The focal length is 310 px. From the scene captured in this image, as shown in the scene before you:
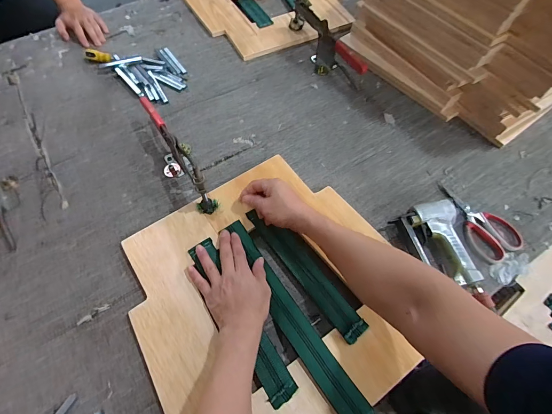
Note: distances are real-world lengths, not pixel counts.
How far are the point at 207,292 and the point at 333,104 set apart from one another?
545 mm

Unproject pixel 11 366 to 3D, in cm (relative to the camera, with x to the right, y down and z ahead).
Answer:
(-42.9, 25.8, 50.1)

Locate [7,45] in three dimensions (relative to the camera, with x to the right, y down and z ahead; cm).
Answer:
(-73.9, -44.5, 85.1)

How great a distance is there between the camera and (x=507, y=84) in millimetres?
640

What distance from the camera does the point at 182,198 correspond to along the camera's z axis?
25.56 inches

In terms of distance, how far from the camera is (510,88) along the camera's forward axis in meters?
0.640

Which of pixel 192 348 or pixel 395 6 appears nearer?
pixel 192 348

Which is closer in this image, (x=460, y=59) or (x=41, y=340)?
(x=41, y=340)

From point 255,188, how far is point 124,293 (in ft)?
1.001

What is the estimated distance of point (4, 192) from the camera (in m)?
0.636

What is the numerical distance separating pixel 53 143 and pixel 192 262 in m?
0.453

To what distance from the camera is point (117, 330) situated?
528 millimetres

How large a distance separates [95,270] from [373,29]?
2.796ft

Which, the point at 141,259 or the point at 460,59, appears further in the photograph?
the point at 460,59

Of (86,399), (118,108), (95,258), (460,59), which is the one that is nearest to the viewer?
(86,399)

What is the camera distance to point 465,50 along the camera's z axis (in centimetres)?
64.1

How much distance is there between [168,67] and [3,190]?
465 millimetres

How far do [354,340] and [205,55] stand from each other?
790 mm

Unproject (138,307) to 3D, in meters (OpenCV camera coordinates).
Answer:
(-0.237, 0.173, 0.532)

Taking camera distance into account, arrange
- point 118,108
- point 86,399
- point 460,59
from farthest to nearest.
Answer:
point 118,108
point 460,59
point 86,399

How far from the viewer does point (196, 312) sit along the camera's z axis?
52.9 centimetres

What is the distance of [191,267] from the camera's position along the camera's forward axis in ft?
1.816

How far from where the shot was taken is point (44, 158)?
2.252 feet
